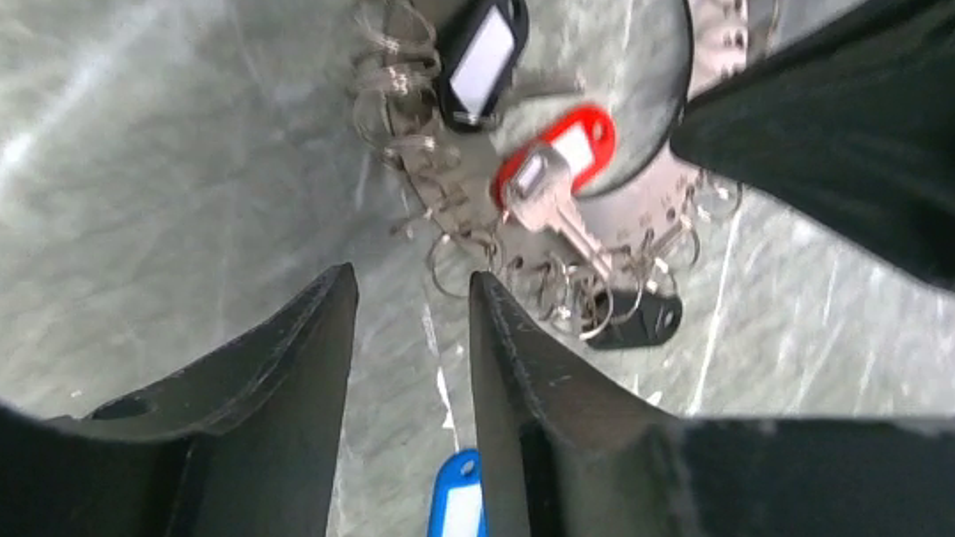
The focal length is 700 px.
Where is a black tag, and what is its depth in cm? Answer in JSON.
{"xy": [481, 45], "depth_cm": 18.4}
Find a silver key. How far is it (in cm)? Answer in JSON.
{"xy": [539, 192], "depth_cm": 21.1}
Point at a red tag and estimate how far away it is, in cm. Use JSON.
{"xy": [583, 135], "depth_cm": 21.8}
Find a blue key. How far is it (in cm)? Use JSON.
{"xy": [458, 525], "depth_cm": 22.7}
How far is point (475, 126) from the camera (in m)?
0.184
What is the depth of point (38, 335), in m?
0.157
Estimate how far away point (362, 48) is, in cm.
17.9
